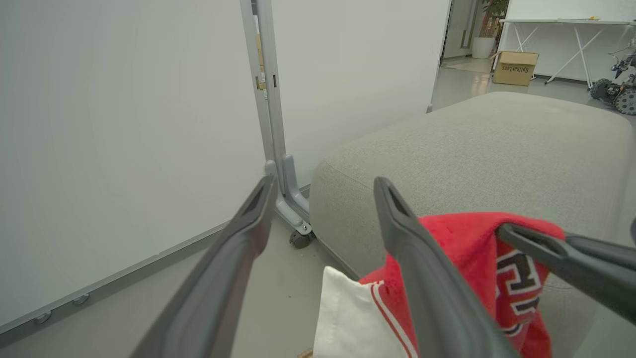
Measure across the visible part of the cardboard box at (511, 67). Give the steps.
Real size ~ 38.8 cm
Edges: (496, 66), (533, 69)
Size in pixels = sqrt((533 - 496)**2 + (69 - 66)**2) = 37 px
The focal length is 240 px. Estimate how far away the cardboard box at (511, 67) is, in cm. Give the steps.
Distance from the camera = focal length * real size / size in pixels = 240 * 38.8 / 37 = 251.7 cm
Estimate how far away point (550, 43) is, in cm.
282.7
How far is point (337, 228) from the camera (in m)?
0.561
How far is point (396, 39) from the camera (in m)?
0.962
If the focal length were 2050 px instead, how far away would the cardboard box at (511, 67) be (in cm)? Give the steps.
Distance from the camera = focal length * real size / size in pixels = 2050 * 38.8 / 37 = 2149.7 cm
